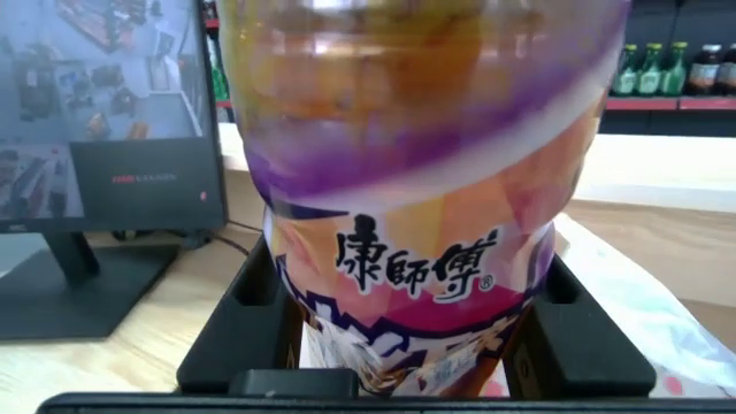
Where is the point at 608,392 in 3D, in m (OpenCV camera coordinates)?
(0.042, 0.033, 0.065)

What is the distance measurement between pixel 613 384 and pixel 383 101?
6.2cm

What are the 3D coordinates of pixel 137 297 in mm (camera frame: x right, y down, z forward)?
(-287, 117, 470)

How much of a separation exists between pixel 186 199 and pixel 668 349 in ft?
1.42

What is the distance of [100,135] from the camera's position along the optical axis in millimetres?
406

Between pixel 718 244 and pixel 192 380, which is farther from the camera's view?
pixel 718 244

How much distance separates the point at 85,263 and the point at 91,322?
98 millimetres

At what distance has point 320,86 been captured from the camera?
0.05 metres

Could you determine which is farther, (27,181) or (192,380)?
(27,181)

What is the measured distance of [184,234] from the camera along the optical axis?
0.59 meters

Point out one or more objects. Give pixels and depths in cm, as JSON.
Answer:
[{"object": "bottle", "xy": [420, 196], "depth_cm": 5.5}, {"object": "bag", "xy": [644, 299], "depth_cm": 23.1}]

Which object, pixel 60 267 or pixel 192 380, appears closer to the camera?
pixel 192 380

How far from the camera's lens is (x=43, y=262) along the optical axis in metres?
0.56

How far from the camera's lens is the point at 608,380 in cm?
6.4

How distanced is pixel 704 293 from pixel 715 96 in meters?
1.38

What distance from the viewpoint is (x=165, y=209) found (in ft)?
1.37

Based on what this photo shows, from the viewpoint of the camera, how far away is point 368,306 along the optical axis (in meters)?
0.07

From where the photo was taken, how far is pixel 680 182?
279 mm
